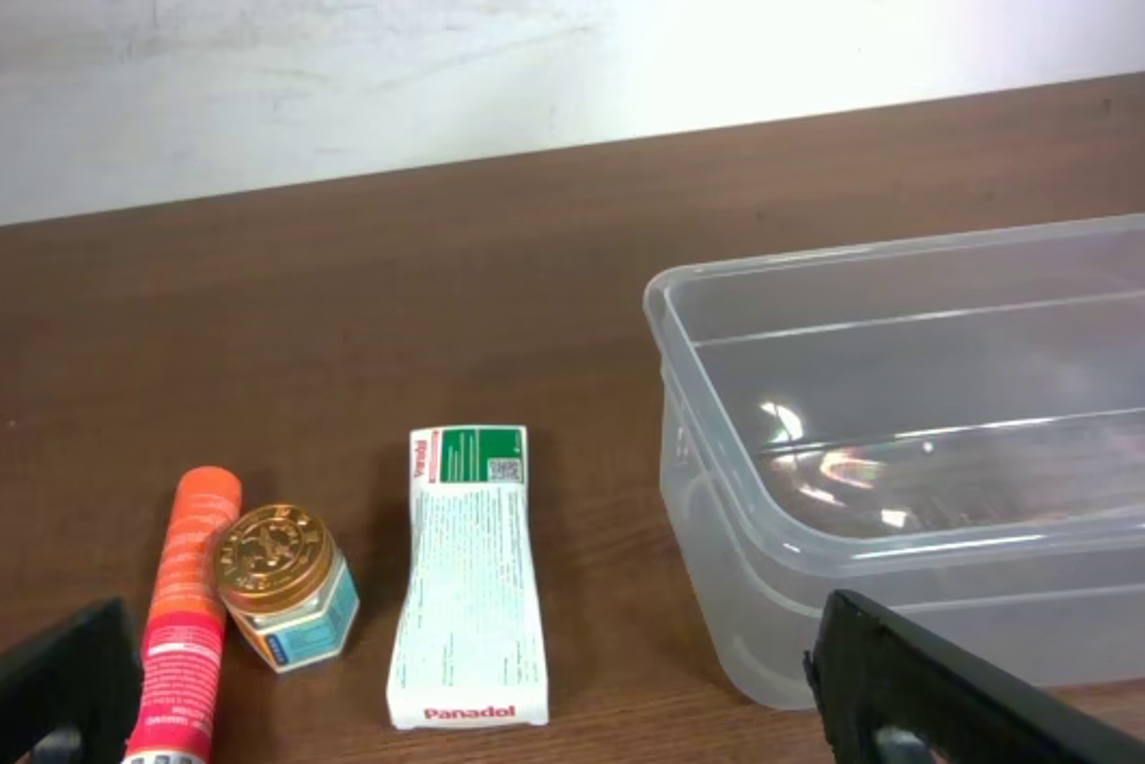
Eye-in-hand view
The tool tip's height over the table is 152 millimetres.
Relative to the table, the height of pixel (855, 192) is 0 millimetres.
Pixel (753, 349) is 53 millimetres above the table.
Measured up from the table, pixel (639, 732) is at 0 millimetres.
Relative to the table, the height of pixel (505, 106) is 41 millimetres.
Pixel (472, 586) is 30 millimetres above the table.
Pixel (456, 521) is 31 millimetres above the table.
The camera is 239 millimetres above the table.
